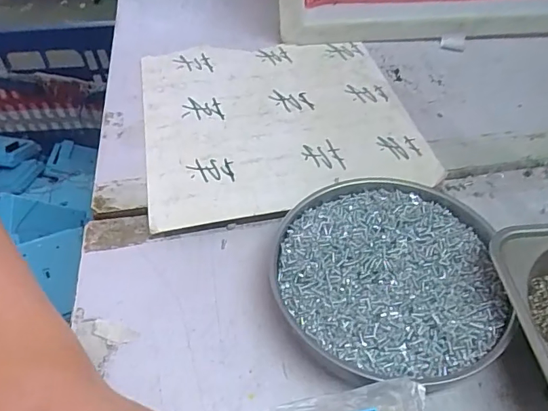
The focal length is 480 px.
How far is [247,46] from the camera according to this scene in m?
0.476

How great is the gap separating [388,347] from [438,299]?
0.042 m

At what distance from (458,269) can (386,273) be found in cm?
4.2

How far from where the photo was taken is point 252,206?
32.7cm

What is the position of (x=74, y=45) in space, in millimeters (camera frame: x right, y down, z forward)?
(-428, -345, 1039)

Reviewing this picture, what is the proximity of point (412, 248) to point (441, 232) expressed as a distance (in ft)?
0.076

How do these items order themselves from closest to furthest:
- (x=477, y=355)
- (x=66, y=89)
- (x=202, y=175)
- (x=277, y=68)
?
(x=477, y=355) → (x=202, y=175) → (x=277, y=68) → (x=66, y=89)

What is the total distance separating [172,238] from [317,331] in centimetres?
12.1

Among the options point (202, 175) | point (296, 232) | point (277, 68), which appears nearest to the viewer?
point (296, 232)

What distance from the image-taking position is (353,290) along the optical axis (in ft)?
0.918

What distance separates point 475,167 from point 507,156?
29 millimetres

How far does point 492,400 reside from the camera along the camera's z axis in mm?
250

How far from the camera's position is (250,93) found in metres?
0.421

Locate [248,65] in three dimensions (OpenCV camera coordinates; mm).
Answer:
(-24, -131, 450)

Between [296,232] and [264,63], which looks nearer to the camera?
[296,232]

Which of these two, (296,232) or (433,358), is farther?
(296,232)

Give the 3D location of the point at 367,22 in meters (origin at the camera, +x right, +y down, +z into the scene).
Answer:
(0.091, -0.178, 0.469)

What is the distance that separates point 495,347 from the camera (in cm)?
24.3

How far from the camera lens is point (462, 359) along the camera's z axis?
24.4cm

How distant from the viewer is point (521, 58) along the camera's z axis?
445 mm

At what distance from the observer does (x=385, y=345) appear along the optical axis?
0.835ft

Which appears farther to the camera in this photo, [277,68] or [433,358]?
[277,68]

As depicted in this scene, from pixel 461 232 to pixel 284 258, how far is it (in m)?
0.112
